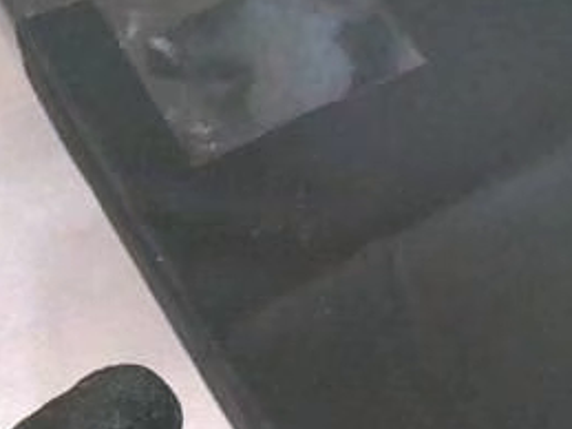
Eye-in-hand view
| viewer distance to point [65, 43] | 23.3 cm |
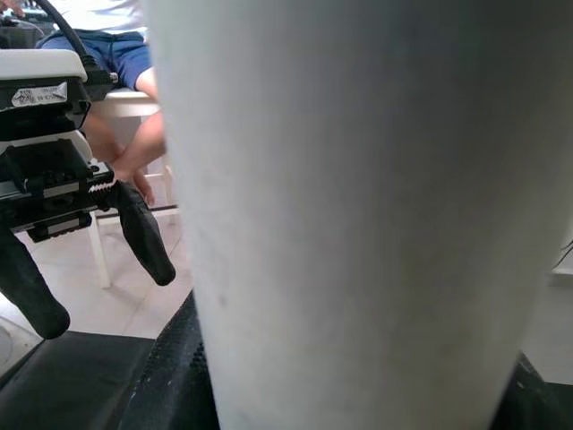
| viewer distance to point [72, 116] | 19.2 cm |
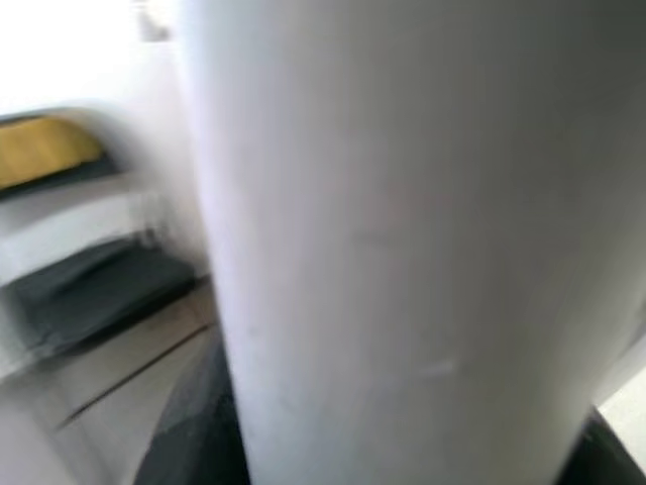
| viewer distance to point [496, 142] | 6.2 cm |
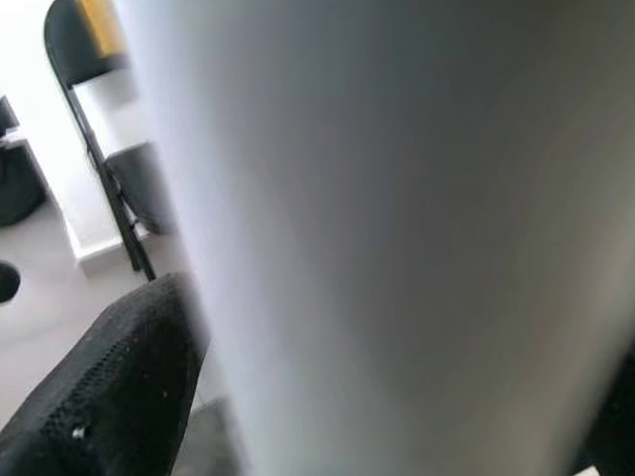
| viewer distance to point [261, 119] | 4.1 cm |
